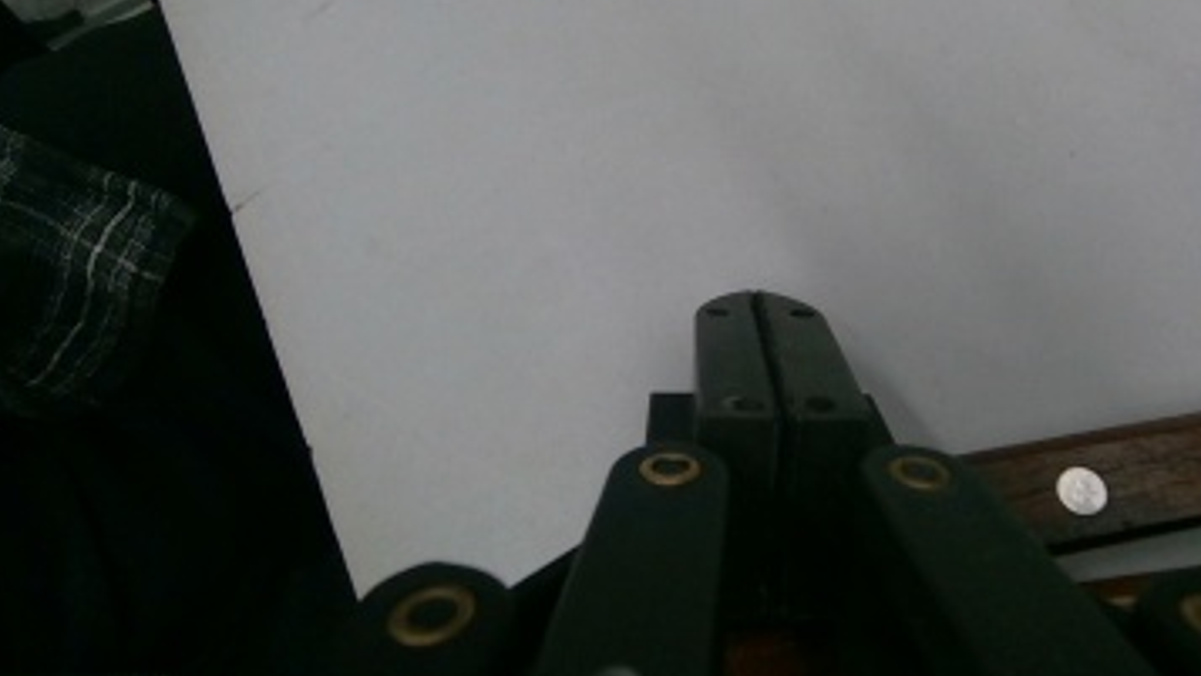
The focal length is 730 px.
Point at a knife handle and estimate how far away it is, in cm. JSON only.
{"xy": [1142, 479], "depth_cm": 9.0}
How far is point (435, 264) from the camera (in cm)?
12.6
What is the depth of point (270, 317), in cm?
12.7
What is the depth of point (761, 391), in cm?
7.6
